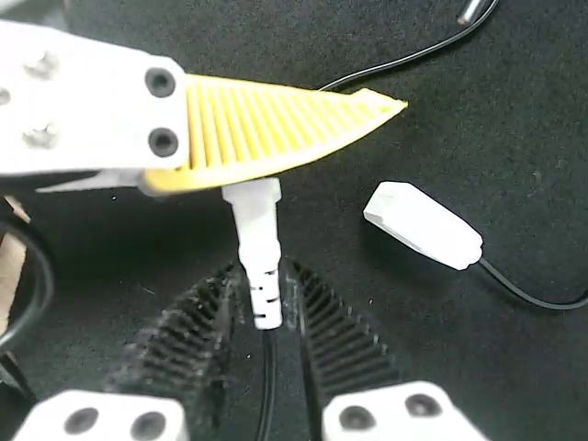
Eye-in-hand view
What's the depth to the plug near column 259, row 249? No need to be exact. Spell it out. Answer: Four inches
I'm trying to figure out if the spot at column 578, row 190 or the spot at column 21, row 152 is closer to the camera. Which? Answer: The spot at column 21, row 152
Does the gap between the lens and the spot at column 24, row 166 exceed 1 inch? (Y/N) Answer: Y
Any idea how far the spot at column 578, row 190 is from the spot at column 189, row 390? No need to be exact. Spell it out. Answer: Nine inches
